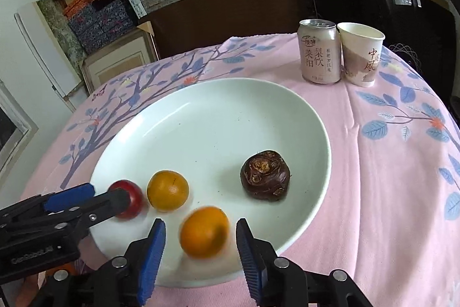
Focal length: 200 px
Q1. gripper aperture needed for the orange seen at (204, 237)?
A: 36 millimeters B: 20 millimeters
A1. A: 36 millimeters

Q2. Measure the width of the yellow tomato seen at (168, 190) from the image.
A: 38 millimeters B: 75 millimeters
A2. A: 38 millimeters

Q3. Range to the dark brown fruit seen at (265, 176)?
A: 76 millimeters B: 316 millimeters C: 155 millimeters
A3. C: 155 millimeters

